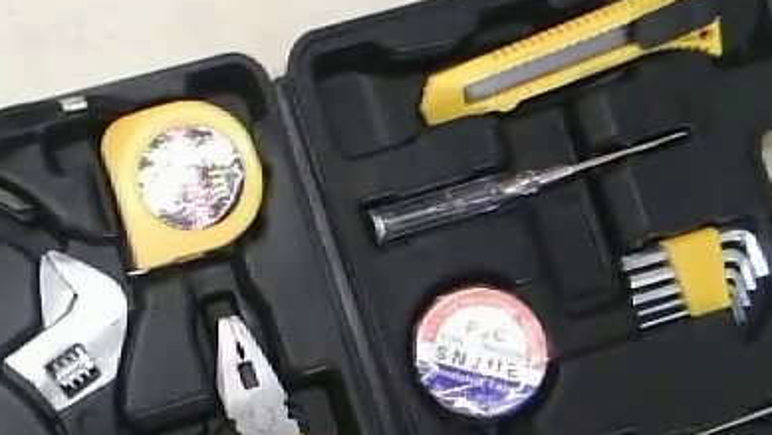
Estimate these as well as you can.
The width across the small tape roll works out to 5.1 cm.
